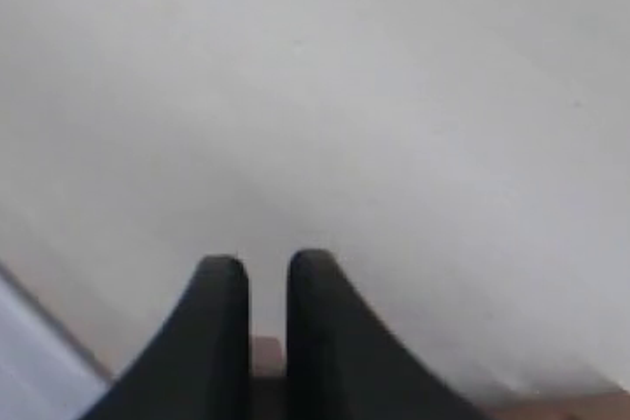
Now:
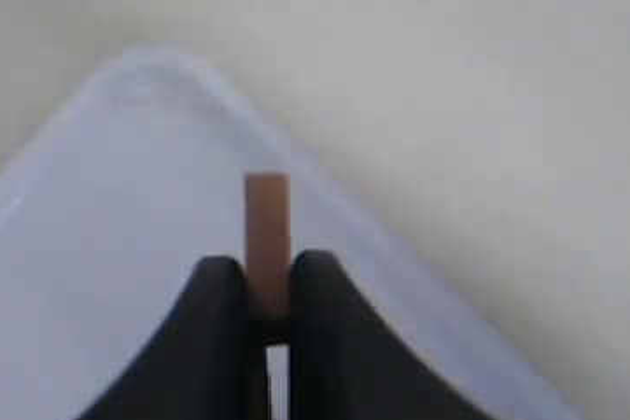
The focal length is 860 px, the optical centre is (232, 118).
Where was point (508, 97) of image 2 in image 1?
[276, 239]
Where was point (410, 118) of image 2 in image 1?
[168, 260]
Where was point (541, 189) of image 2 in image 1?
hidden
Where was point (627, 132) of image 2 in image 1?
[400, 283]
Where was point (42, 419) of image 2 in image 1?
out of view
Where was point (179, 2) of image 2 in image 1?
out of view
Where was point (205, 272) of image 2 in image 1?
on the gripper
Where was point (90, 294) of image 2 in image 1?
out of view
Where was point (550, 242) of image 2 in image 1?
hidden
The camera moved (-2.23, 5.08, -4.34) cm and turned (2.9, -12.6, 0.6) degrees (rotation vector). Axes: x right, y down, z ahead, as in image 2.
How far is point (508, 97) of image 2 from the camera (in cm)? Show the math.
In image 1: (276, 239)
Lens distortion: small
With the camera's turn undone = (276, 239) rotated by (-2.9, 12.6, -0.6) degrees = (474, 288)
Parallax in y = 288 - 97 = 191 px
Pixels from centre = 288 - 118 = 170 px
Depth = (focal length * move down - pixels from centre * move ahead) / parallax = (860 * 5.08 - 170 * (-4.34)) / 191 = (4368.8 - (-737.8)) / 191 = 5106.6 / 191 = 26.7 cm
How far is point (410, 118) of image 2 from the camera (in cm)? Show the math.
In image 1: (168, 260)
Lens distortion: small
With the camera's turn undone = (168, 260) rotated by (-2.9, 12.6, -0.6) degrees = (360, 306)
Parallax in y = 306 - 118 = 188 px
Pixels from centre = 306 - 118 = 188 px
Depth = (focal length * move down - pixels from centre * move ahead) / parallax = (860 * 5.08 - 188 * (-4.34)) / 188 = (4368.8 - (-815.92)) / 188 = 5184.72 / 188 = 27.6 cm
